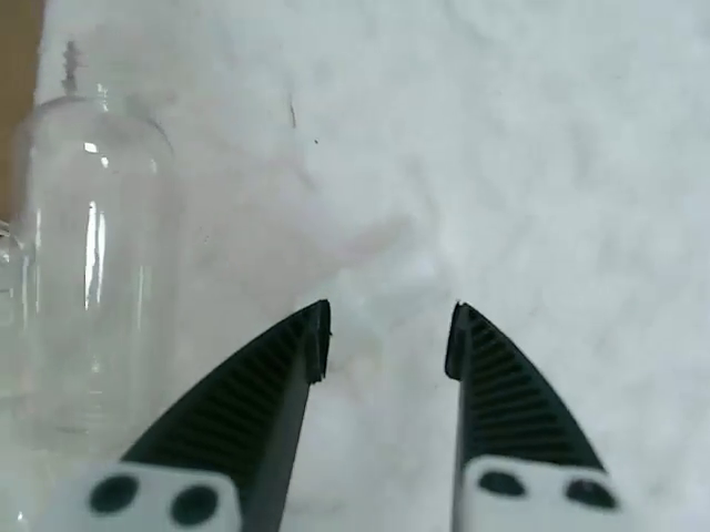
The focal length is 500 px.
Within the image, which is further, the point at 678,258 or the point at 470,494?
the point at 678,258

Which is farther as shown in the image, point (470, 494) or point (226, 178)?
point (226, 178)

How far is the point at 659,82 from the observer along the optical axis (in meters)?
0.131

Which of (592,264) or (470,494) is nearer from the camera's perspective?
(470,494)

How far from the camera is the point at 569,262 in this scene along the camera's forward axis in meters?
0.140

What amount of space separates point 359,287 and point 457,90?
0.063 metres

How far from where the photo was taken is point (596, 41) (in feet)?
0.436

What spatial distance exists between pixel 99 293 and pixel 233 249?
50mm

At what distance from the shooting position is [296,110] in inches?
5.89

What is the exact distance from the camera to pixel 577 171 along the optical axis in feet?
0.448

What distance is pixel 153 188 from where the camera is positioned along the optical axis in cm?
16.0

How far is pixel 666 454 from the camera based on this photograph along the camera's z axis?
14.1 centimetres

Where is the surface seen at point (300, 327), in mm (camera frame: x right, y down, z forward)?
(-17, 16, 127)

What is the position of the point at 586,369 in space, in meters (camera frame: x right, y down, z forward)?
(0.063, 0.029, 0.143)

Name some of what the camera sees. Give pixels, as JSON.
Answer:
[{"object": "clear bottle", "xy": [90, 255]}]

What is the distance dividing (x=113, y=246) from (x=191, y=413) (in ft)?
0.302

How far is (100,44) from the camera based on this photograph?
0.159 metres

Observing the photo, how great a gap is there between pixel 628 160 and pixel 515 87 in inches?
1.42
